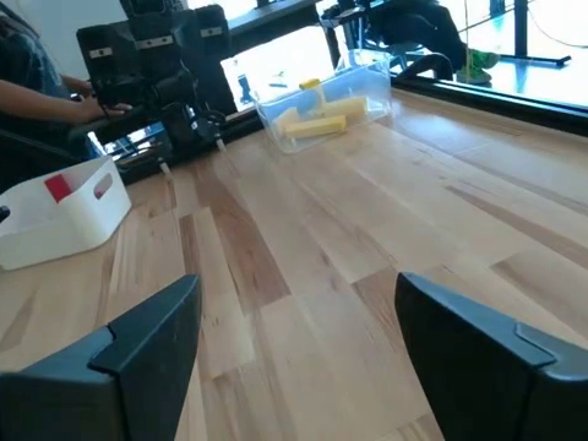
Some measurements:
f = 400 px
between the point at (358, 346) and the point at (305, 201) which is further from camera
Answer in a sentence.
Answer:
The point at (305, 201) sits farther back.
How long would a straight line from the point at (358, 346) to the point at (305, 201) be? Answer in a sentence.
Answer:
I get 21.7 cm.
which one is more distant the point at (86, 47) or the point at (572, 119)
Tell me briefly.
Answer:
the point at (86, 47)
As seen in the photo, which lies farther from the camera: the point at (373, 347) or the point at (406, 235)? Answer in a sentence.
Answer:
My answer is the point at (406, 235).
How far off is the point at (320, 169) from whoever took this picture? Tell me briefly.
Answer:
Depth: 51.9 cm.
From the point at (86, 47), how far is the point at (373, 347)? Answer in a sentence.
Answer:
They're about 48.9 cm apart.
